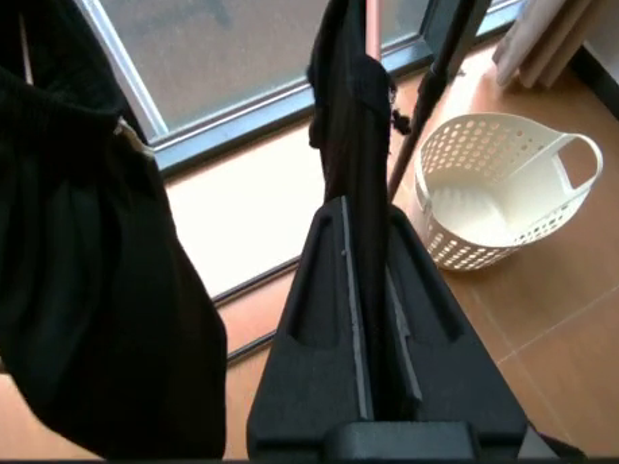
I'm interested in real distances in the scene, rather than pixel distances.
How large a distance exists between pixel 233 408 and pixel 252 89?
3.162 ft

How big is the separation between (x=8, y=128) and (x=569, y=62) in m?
1.799

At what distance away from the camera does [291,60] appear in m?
1.386

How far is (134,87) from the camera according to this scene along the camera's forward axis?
121.6 cm

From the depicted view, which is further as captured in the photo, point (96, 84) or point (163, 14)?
point (163, 14)

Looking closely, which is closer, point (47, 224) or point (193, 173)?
point (47, 224)

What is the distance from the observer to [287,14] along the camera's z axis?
3.986 ft

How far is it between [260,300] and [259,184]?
1.245ft

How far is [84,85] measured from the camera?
1.116ft

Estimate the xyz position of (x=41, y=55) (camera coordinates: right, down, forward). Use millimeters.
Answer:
(-207, -136, 346)

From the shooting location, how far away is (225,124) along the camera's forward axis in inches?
57.20

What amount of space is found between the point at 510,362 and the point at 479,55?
1094 mm

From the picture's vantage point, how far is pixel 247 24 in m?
1.192

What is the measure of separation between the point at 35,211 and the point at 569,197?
1.123 meters

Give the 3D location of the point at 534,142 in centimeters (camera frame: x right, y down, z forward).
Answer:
(59.7, -23.8, 113.7)

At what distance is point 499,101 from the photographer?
4.984 ft

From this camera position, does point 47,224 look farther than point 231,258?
No

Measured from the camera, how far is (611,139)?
1.454 meters

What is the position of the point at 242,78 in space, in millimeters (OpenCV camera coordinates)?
(-207, -474, 1365)

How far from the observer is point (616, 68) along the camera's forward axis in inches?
56.19

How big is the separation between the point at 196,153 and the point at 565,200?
1.065m

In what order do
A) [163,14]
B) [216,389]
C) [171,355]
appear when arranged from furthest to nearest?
[163,14]
[216,389]
[171,355]

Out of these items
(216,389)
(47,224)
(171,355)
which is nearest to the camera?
(47,224)
